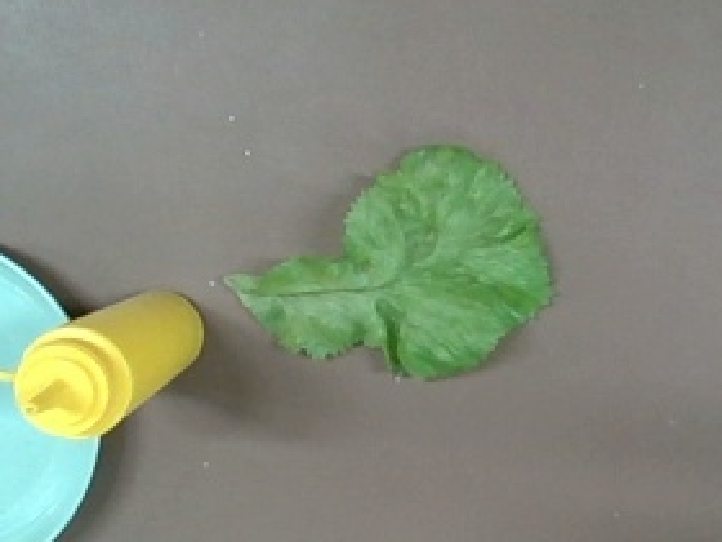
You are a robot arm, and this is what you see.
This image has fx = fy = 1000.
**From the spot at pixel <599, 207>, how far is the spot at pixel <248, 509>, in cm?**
25.9 cm

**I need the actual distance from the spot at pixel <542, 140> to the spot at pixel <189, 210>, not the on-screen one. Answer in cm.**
19.6 cm

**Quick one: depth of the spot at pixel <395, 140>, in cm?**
54.6 cm

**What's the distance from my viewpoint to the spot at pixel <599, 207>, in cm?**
53.8 cm

